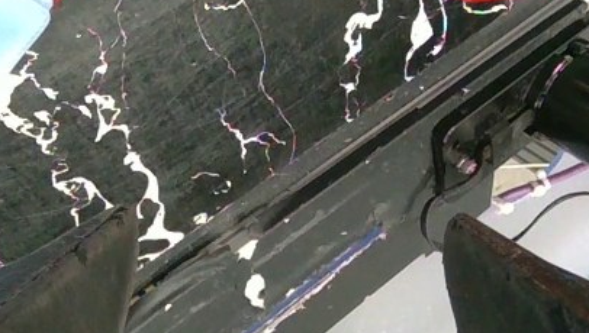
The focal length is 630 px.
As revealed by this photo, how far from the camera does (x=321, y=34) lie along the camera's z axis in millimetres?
260

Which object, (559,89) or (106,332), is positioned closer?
(106,332)

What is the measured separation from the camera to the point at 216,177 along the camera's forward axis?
270 mm

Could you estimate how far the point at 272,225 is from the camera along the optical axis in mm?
318

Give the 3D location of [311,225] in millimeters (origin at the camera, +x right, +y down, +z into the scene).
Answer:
(9, 31, 337)

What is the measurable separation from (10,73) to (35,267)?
10.5cm

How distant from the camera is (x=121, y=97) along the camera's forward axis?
0.719 feet

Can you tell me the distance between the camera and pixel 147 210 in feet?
0.84

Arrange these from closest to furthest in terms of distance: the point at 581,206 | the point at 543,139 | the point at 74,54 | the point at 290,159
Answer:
the point at 74,54, the point at 290,159, the point at 543,139, the point at 581,206

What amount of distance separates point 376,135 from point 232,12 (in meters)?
0.12

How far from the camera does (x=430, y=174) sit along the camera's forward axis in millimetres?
380

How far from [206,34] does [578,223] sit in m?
0.49

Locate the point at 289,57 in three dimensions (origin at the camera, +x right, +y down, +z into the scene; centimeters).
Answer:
(-0.2, -4.5, 25.6)

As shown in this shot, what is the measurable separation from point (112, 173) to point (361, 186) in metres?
0.15

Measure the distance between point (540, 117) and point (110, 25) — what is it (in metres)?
0.28

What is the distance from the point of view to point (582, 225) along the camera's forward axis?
0.61 metres

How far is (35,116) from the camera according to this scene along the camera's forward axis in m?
0.20

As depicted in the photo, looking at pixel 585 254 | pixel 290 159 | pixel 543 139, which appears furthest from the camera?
pixel 585 254

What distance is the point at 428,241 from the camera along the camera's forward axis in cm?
41.8

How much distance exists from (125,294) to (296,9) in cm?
14.1

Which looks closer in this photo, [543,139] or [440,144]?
[440,144]

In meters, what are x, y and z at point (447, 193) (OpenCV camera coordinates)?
(0.092, 0.016, 0.377)

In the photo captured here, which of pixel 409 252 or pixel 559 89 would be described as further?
pixel 409 252
